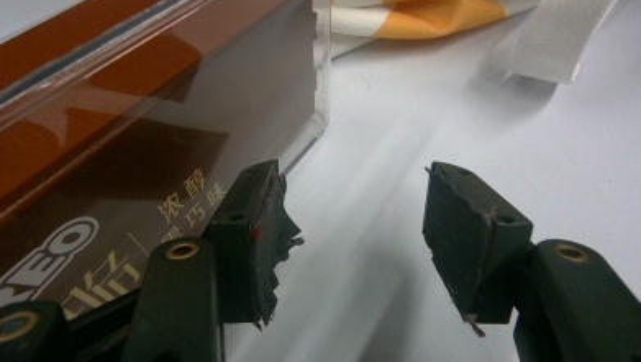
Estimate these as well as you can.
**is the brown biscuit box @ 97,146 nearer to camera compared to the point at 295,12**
yes

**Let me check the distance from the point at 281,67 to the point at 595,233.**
12.3 cm

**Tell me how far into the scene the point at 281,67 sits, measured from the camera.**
11.1 cm

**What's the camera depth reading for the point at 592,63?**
17.9 cm

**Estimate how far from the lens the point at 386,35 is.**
16.9 cm

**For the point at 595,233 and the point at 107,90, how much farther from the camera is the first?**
5.6 cm

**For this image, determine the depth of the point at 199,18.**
7.8 cm

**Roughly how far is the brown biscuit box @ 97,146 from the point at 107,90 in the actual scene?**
1.1 cm

